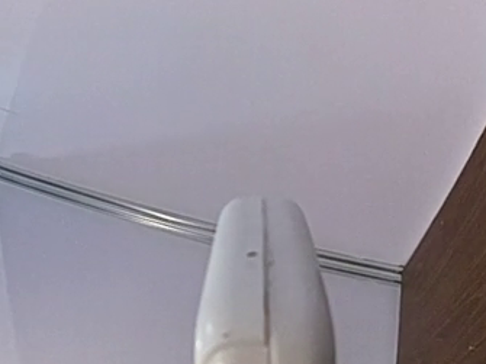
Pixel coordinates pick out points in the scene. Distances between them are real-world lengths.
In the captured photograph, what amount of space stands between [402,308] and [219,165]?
41.7 cm

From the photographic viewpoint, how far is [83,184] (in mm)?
1012

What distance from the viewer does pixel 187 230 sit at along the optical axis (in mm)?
995

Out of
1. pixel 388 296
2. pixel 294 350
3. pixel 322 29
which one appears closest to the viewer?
pixel 294 350

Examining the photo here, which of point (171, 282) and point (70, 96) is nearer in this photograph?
point (70, 96)

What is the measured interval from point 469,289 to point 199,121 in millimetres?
488

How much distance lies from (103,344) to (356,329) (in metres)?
0.456

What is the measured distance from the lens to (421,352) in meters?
0.673

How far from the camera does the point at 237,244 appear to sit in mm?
71

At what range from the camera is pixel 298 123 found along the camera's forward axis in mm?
755

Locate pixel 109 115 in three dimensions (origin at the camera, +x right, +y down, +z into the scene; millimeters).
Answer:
(-236, -115, 844)

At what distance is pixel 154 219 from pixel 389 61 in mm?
580

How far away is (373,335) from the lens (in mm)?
866

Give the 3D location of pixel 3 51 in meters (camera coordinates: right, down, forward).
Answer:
(-0.434, -0.226, 0.794)

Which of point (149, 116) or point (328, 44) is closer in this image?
point (328, 44)

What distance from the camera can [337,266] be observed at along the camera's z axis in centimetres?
96.5

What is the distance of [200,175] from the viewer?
90.0cm
